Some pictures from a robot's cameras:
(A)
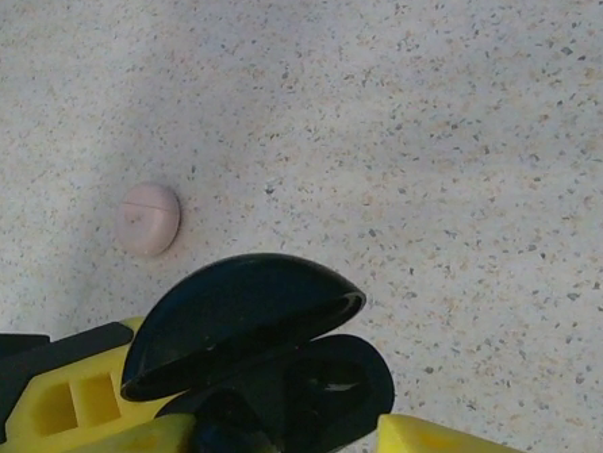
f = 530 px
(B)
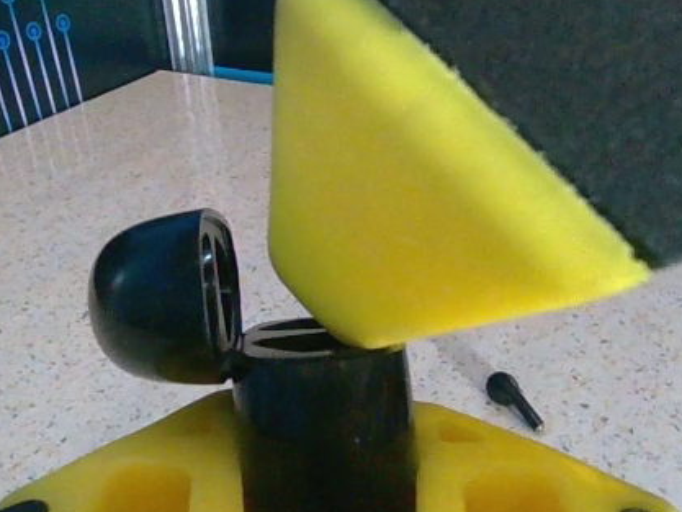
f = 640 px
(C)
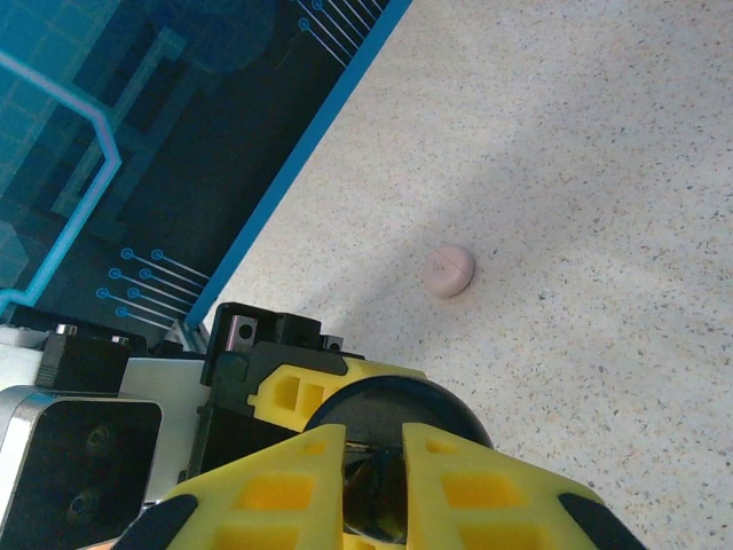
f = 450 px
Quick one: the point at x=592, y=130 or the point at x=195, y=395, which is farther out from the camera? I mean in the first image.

the point at x=592, y=130

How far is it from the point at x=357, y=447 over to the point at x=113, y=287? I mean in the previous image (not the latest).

30 millimetres

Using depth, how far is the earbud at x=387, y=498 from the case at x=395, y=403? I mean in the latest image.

22 millimetres

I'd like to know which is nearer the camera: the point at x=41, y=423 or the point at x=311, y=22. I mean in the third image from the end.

the point at x=41, y=423

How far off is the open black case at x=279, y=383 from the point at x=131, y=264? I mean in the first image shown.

286 millimetres

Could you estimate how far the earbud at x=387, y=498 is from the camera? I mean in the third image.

87 millimetres

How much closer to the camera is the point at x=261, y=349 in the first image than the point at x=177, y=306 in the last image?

666 millimetres

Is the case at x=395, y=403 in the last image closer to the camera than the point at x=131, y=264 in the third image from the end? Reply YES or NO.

YES

